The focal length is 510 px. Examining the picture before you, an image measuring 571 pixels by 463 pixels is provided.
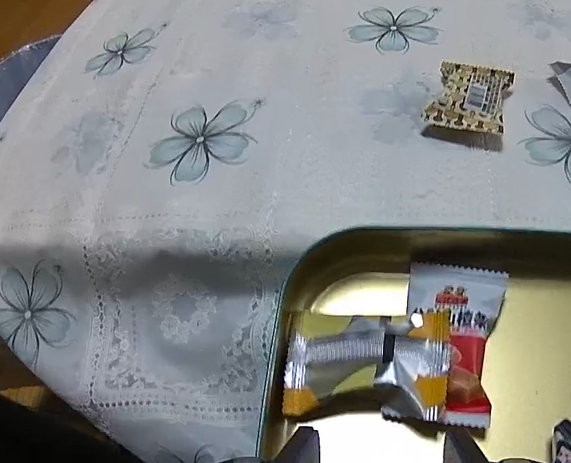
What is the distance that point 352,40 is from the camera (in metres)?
0.398

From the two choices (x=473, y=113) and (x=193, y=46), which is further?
(x=193, y=46)

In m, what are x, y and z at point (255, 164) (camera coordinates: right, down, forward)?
(-0.020, -0.044, 0.331)

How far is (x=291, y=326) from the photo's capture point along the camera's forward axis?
0.790ft

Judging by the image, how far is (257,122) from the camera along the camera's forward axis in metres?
0.355

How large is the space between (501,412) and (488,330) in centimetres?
3.9

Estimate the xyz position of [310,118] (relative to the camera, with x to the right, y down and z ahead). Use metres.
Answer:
(0.015, -0.078, 0.348)

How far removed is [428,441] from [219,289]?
0.509 feet

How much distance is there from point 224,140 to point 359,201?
11.0cm

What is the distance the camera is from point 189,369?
0.309 metres

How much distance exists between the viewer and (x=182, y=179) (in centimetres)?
33.7

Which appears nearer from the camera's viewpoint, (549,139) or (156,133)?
(549,139)

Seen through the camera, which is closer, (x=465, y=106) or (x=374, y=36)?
(x=465, y=106)

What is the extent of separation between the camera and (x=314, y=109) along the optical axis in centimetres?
35.3

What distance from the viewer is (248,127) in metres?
0.353

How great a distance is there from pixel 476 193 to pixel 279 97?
15.9 cm

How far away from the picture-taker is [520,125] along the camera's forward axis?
31.4cm

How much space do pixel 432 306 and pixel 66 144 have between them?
1.036 feet

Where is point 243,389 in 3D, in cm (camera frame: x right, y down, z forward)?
(-2.6, 9.1, 29.1)

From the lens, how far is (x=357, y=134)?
330 millimetres

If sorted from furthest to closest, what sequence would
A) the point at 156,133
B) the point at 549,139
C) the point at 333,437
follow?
the point at 156,133
the point at 549,139
the point at 333,437

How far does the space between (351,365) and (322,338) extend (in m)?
0.021

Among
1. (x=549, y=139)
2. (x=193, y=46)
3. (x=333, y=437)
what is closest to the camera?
(x=333, y=437)
